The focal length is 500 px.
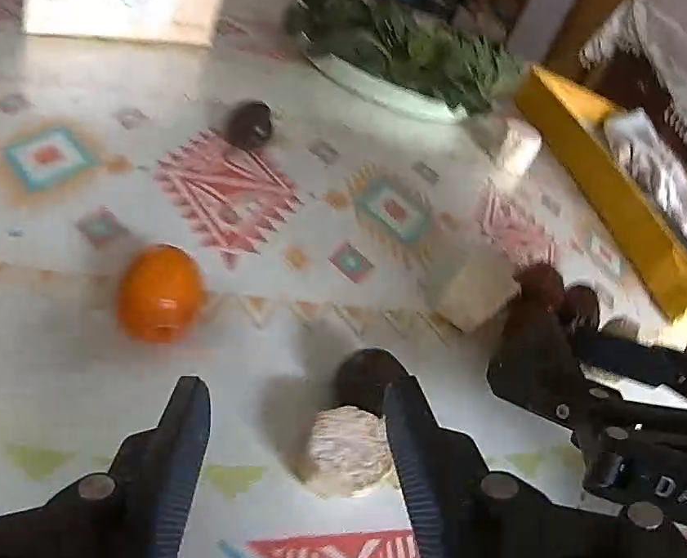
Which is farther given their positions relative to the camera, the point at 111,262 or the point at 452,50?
the point at 452,50

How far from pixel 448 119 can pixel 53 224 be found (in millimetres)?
297

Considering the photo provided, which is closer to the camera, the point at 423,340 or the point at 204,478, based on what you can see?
the point at 204,478

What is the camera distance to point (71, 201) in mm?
189

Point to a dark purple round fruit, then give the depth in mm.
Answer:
(368, 375), 162 mm

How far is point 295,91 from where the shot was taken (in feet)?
1.056

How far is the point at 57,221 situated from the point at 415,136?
243 millimetres

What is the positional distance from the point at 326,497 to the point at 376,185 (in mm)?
179

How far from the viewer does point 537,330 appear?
0.604ft

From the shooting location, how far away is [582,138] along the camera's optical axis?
0.392 meters

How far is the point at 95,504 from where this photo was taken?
0.210ft

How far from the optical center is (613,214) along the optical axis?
360mm

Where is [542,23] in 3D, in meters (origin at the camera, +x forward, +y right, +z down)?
(2.543, 1.211, -1.490)

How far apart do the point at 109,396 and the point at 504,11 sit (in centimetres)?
343.8

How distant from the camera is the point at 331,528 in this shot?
143 mm

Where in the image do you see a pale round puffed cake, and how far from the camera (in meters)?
(347, 453), 0.145 meters

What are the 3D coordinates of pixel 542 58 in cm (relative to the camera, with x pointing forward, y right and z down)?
(255.5, 117.6, -125.4)

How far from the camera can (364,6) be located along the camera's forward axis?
352 mm
